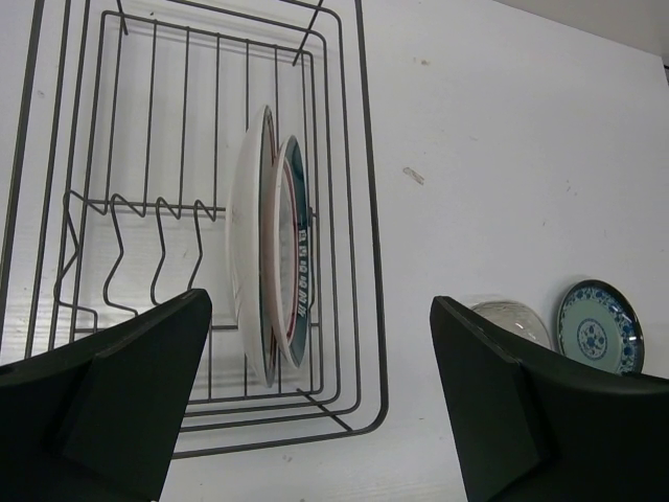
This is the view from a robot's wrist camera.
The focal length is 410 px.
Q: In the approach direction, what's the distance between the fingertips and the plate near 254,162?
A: The plate near 254,162: 9.3 centimeters.
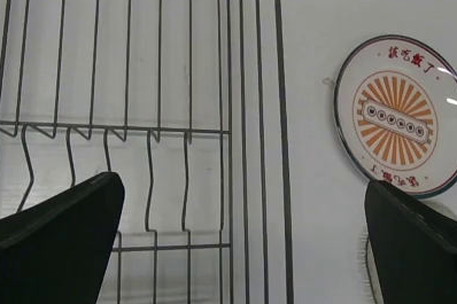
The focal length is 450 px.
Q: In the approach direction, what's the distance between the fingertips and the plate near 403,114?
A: The plate near 403,114: 28.9 centimeters.
